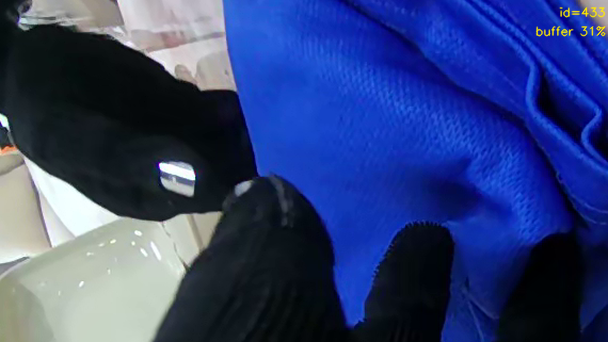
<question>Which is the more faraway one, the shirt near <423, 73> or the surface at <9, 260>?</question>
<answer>surface at <9, 260></answer>
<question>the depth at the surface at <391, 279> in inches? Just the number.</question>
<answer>5.3</answer>
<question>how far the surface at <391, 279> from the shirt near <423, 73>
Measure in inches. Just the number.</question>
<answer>2.3</answer>
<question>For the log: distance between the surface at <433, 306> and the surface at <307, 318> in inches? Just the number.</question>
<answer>2.9</answer>
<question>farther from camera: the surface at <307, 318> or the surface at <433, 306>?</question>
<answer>surface at <433, 306></answer>
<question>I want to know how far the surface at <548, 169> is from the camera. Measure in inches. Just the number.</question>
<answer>5.4</answer>
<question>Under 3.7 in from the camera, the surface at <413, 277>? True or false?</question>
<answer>False</answer>
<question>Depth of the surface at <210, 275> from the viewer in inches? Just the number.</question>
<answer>2.8</answer>
